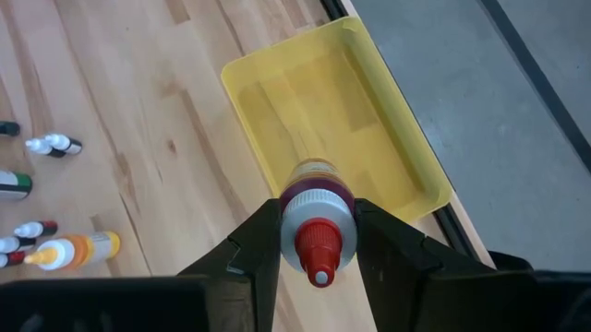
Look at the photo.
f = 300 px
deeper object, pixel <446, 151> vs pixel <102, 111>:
Pixel <446, 151>.
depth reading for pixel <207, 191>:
0.391 meters.
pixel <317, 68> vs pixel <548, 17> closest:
Pixel <317, 68>.
